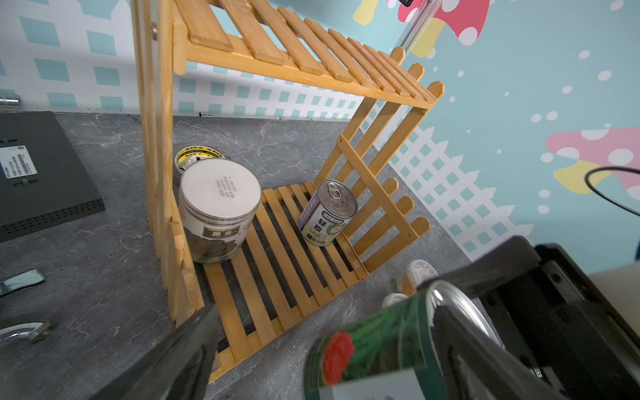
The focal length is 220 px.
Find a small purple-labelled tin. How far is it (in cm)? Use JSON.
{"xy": [332, 211], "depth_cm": 34.0}
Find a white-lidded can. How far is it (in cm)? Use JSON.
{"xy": [220, 193], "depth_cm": 24.3}
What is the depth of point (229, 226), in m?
0.24
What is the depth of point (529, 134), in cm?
55.8
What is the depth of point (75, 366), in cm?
20.4
